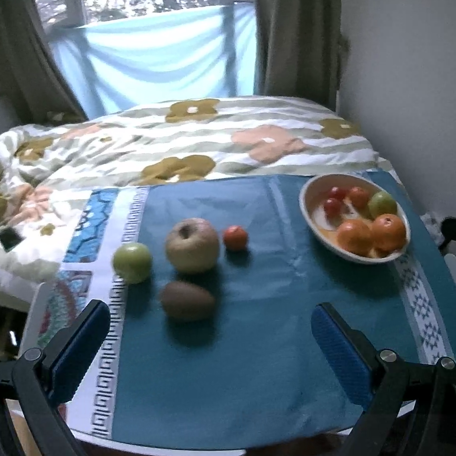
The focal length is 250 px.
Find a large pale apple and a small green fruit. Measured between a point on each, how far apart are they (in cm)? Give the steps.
Large pale apple: pixel (192, 245), depth ≈ 29.1 cm
Small green fruit: pixel (132, 260), depth ≈ 30.0 cm
Gap across the image ≈ 8.0 cm
Depth gap = 30.0 - 29.1 = 0.9 cm
Distance = sqrt(gap across the image^2 + depth gap^2) = sqrt(8.0^2 + 0.9^2) = 8.1 cm
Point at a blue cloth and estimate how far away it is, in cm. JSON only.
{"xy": [120, 64], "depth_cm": 123.0}
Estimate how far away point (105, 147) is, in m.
0.96
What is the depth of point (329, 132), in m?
0.94
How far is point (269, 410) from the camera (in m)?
0.21
